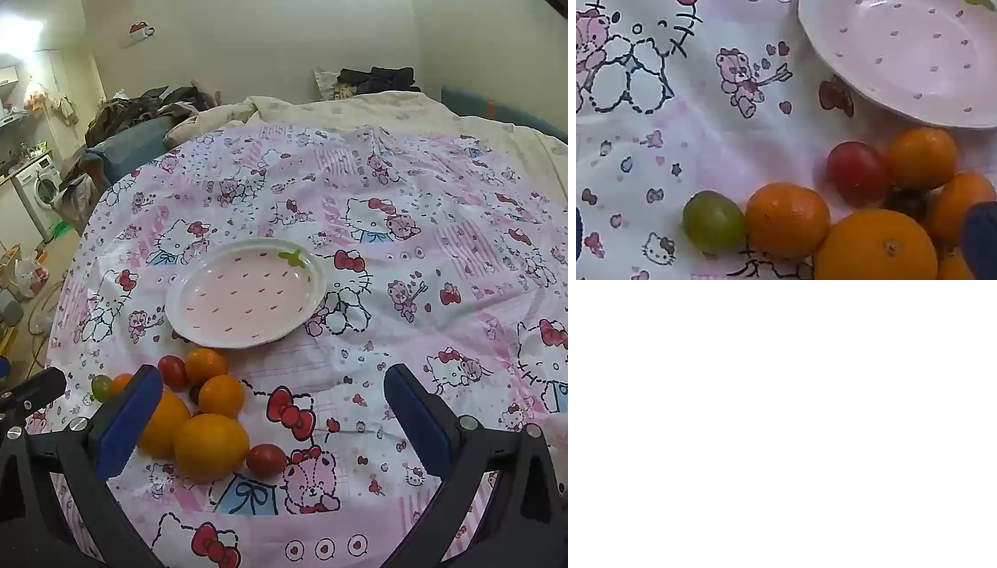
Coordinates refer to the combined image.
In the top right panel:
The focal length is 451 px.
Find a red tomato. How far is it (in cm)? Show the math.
Position in the image: (857, 170)
Endpoints: (833, 185), (883, 160)
Span in pixels = sqrt((883 - 833)**2 + (185 - 160)**2) = 56 px
Real span ~ 3.2 cm
Depth = focal length * real span / span in pixels = 451 * 3.2 / 56 = 25.8 cm
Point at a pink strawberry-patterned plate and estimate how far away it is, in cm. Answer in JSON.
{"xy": [925, 52], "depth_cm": 33.3}
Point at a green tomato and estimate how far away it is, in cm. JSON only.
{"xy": [713, 221], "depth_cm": 21.2}
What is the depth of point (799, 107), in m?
0.285
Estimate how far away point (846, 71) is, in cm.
27.6
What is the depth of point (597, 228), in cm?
21.3
